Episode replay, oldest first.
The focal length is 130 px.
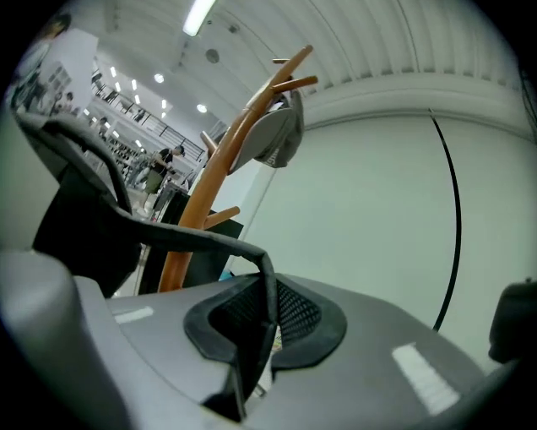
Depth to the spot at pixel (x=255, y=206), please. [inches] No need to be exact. 59 inches
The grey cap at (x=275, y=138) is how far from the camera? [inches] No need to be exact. 8 inches
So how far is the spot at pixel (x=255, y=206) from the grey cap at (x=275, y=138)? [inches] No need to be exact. 52 inches
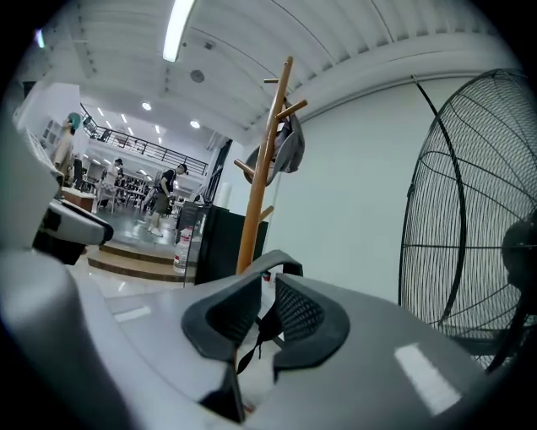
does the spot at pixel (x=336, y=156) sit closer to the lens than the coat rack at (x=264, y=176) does no
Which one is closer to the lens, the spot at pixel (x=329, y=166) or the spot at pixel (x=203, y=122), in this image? the spot at pixel (x=329, y=166)
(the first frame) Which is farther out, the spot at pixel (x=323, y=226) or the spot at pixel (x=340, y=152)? the spot at pixel (x=340, y=152)
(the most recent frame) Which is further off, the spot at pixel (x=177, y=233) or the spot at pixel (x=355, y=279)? the spot at pixel (x=177, y=233)
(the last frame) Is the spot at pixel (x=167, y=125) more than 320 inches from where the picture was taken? no
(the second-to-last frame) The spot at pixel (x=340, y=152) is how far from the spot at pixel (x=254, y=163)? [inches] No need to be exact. 41 inches
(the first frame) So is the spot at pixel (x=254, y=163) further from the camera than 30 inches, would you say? yes
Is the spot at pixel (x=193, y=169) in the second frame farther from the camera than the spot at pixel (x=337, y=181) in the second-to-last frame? yes
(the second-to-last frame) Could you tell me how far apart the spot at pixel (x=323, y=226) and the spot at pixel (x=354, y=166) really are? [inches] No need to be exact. 23 inches
